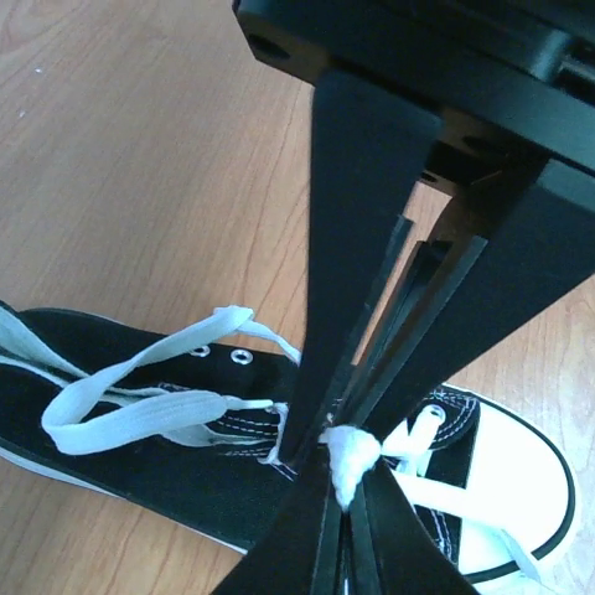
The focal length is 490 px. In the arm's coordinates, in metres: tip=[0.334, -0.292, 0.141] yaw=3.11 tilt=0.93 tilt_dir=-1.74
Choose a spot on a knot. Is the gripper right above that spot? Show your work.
Knot: pixel (353, 449)
Where the gripper would land: (346, 474)
Offset right in the image ≈ -0.001 m
Offset up in the image ≈ 0.002 m
Image right, in the arm's axes = (cos(yaw), sin(yaw)) = (cos(3.11), sin(3.11)) = (-1.000, 0.032)
Image up, in the arm's axes = (-sin(yaw), cos(yaw)) = (-0.032, -1.000)
Move = offset right × image right + offset up × image up = -0.001 × (-1.000, 0.032) + 0.002 × (-0.032, -1.000) = (0.001, -0.002) m
Target = tip + move = (0.334, -0.292) + (0.001, -0.002) = (0.335, -0.294) m
Length of the move = √(0.001² + (-0.002)²) = 0.002 m
Lined up (within 0.02 m)? 0.002 < 0.02, so yes
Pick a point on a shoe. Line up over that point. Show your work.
Shoe: pixel (166, 424)
Where the gripper would land: (346, 474)
Offset right in the image ≈ -0.044 m
Offset up in the image ≈ 0.021 m
Image right, in the arm's axes = (cos(yaw), sin(yaw)) = (cos(3.11), sin(3.11)) = (-1.000, 0.032)
Image up, in the arm's axes = (-sin(yaw), cos(yaw)) = (-0.032, -1.000)
Move = offset right × image right + offset up × image up = -0.044 × (-1.000, 0.032) + 0.021 × (-0.032, -1.000) = (0.043, -0.022) m
Target = tip + move = (0.334, -0.292) + (0.043, -0.022) = (0.377, -0.314) m
Length of the move = √(0.043² + (-0.022)²) = 0.048 m
Already lined up (within 0.02 m)? 0.048 ≥ 0.02, so no
